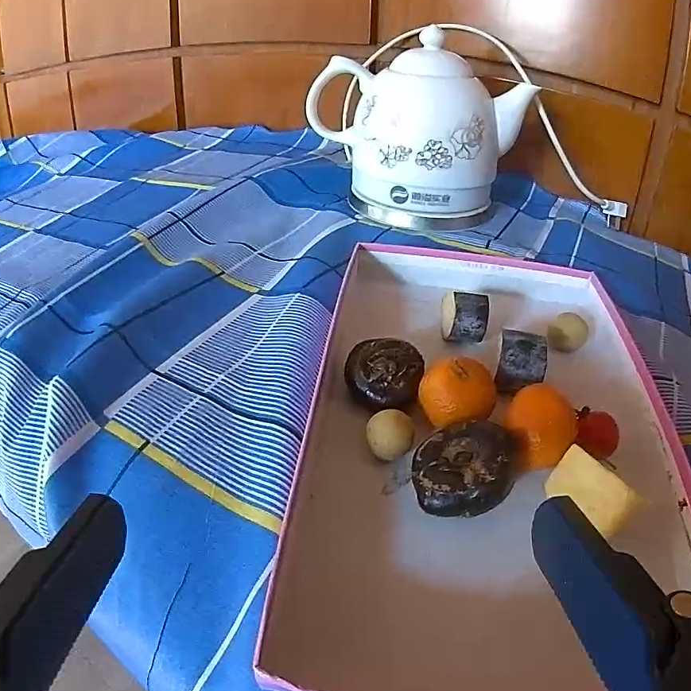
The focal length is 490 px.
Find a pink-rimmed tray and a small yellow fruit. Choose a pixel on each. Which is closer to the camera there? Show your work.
Pink-rimmed tray: at (400, 608), depth ~ 17.2 cm
Small yellow fruit: at (391, 432), depth ~ 22.4 cm
Depths: 17.2 < 22.4
Answer: pink-rimmed tray
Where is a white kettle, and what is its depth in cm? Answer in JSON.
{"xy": [426, 138], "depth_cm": 40.4}
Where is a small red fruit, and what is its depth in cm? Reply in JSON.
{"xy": [599, 432], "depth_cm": 22.0}
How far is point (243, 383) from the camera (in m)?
0.277
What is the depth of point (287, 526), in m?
0.176
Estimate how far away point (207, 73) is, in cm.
72.0
